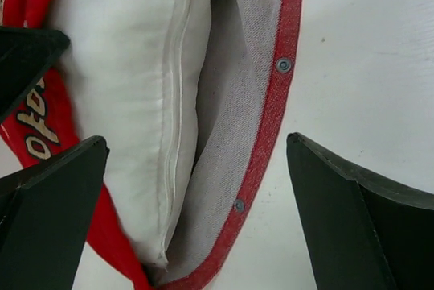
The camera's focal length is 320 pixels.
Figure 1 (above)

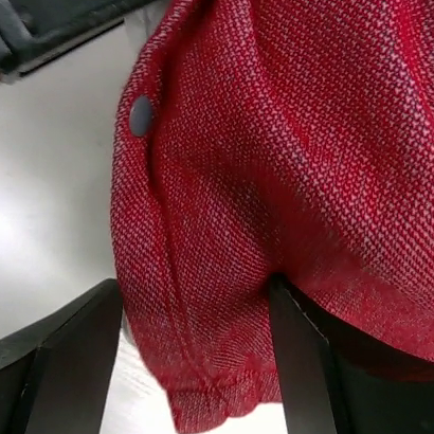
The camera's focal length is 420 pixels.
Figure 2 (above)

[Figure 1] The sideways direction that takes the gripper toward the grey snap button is right.
